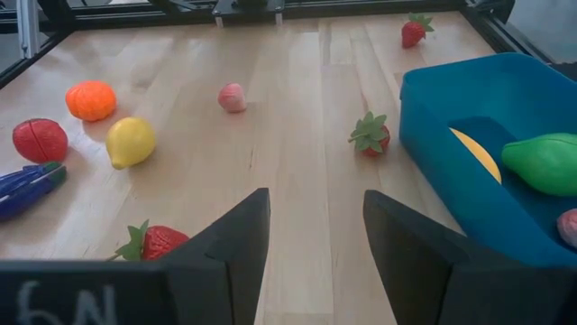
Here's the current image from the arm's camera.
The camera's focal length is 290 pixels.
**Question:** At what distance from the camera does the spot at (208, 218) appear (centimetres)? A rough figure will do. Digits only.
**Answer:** 25

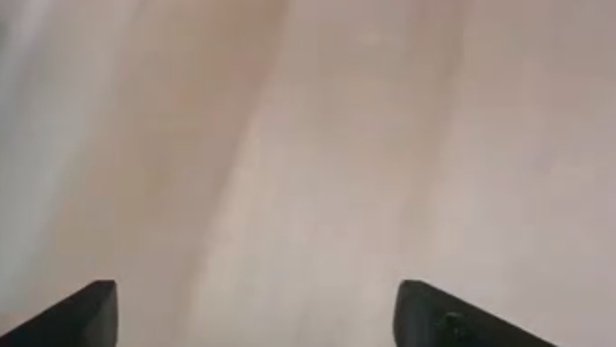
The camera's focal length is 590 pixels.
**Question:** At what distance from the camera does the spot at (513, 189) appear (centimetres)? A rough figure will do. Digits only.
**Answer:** 14

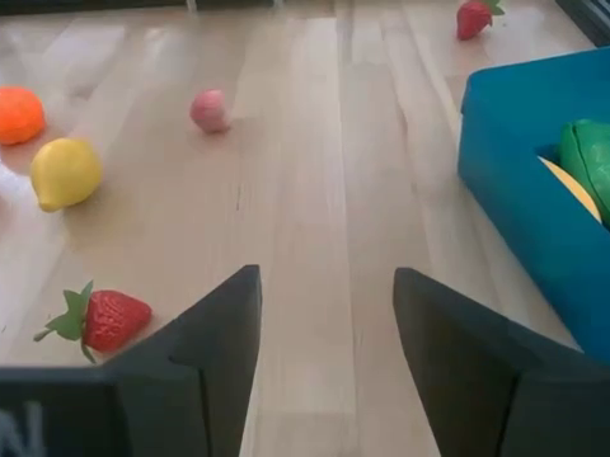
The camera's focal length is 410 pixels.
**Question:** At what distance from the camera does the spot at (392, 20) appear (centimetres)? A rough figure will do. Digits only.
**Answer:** 46

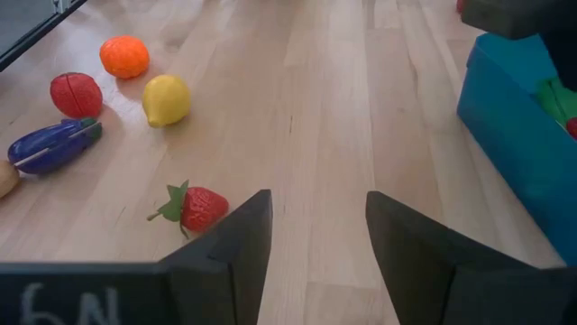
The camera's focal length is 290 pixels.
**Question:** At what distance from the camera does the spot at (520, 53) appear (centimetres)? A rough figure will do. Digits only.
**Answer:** 25

